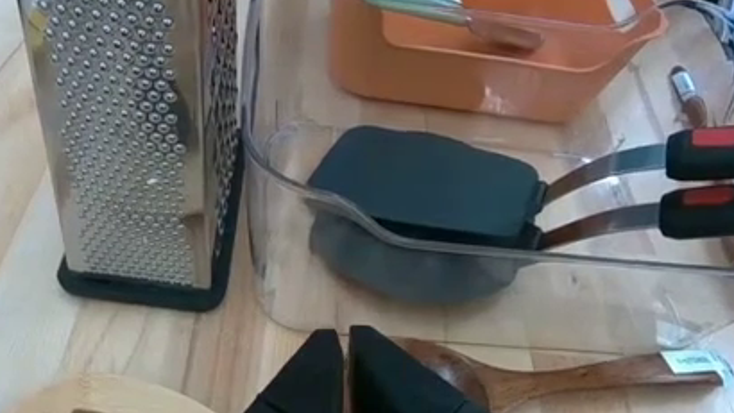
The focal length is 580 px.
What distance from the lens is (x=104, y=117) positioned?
0.19 m

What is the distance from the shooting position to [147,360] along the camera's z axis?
24.3 cm

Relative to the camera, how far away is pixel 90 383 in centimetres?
22.7

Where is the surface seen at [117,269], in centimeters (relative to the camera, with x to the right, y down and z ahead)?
(-11.3, 2.8, 24.9)

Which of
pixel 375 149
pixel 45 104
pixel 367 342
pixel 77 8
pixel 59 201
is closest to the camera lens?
pixel 367 342

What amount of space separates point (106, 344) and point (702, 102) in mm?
452

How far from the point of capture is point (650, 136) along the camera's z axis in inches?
17.16

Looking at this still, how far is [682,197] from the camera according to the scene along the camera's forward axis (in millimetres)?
266

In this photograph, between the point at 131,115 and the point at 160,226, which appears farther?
the point at 160,226

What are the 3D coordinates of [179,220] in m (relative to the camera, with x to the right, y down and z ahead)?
(-0.076, 0.006, 0.228)

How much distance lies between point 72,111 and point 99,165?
24 millimetres

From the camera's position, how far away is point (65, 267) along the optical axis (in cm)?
25.4

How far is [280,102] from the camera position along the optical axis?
0.38 m

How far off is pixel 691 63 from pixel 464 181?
0.30m

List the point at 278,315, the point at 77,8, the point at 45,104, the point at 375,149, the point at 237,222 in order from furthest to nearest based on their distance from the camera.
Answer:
the point at 375,149 → the point at 237,222 → the point at 278,315 → the point at 45,104 → the point at 77,8

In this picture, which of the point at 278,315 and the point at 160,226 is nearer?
the point at 160,226

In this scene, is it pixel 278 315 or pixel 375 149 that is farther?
pixel 375 149

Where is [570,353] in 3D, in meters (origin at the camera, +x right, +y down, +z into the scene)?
(0.101, 0.074, 0.299)

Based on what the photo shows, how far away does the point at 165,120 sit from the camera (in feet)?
0.62

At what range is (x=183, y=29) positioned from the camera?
168mm

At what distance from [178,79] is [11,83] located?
0.23 meters

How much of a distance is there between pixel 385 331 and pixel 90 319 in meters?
0.14

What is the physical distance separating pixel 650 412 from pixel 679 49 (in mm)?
357
